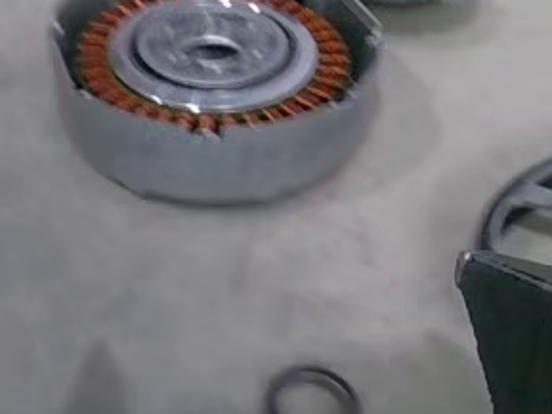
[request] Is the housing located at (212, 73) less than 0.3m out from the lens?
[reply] Yes.
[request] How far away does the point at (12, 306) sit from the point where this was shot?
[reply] It's about 17.8cm away.
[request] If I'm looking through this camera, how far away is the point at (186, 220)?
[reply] Estimated at 20.6cm.
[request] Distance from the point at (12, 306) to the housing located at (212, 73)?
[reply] That's roughly 9.2cm.
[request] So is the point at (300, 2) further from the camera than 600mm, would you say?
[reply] No.
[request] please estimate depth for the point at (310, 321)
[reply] The point at (310, 321) sits about 18.3cm away.
